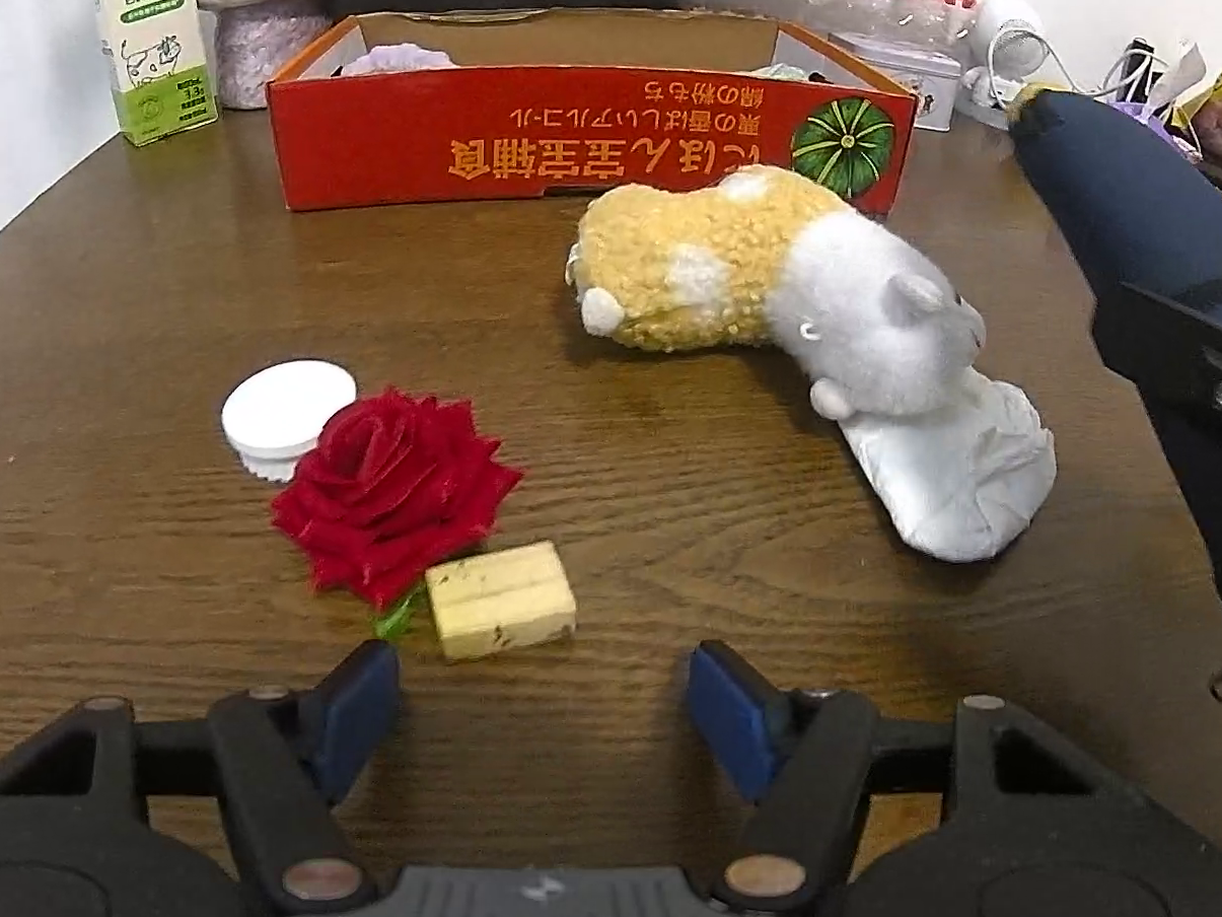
The white lid seen at (276, 415) from the red cardboard box seen at (552, 99), distance in cm? Answer in JSON.
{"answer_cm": 20.6}

Looking at the red rose seen at (400, 484), how wide is it in cm? Answer in JSON.
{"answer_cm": 5.0}

Looking at the pale yellow block seen at (501, 598), how wide is it in cm? Answer in JSON.
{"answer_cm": 3.1}

